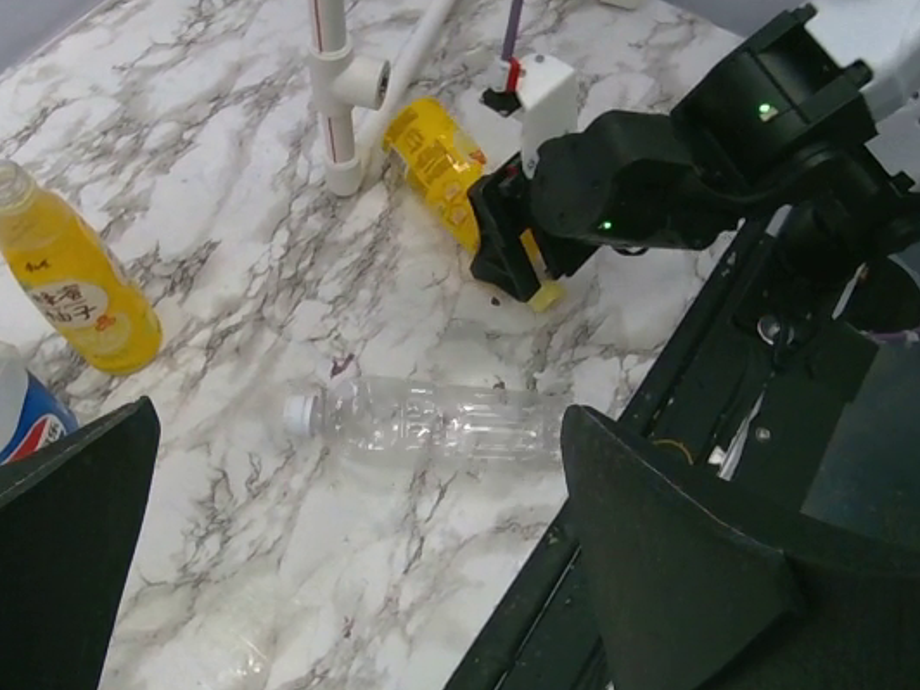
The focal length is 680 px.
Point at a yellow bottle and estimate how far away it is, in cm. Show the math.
Position in the image: (59, 258)
Endpoints: (27, 295), (99, 238)
Apparent span = √((99 − 27)² + (295 − 238)²) = 92 px
True span ≈ 6.0 cm
Depth = focal length × true span ÷ apparent span = 680 × 6.0 ÷ 92 = 44.3 cm
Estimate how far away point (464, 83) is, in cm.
71.6
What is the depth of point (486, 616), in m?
0.484
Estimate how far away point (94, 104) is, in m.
0.701
